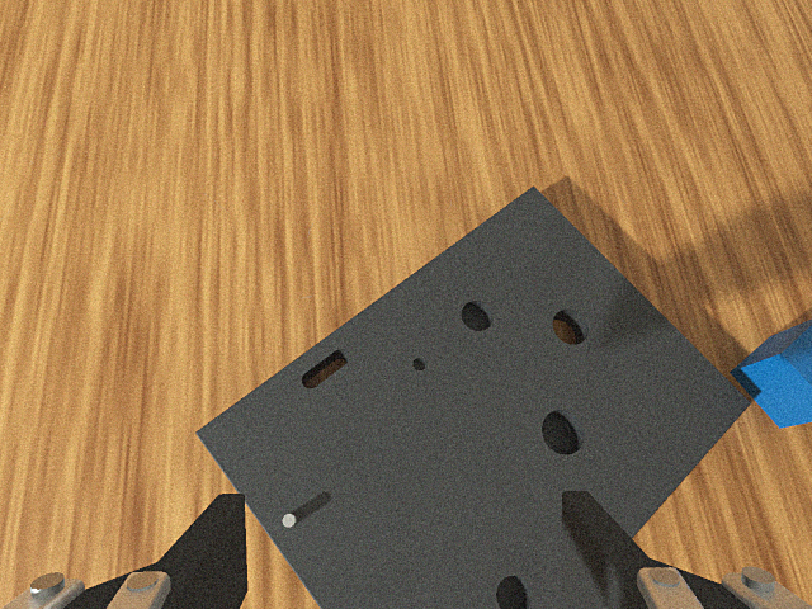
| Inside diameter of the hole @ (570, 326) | 1.7 centimetres |
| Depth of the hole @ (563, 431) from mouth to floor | 1.3 centimetres |
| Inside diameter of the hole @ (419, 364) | 0.6 centimetres |
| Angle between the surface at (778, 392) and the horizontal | 90 degrees |
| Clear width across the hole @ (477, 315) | 1.5 centimetres |
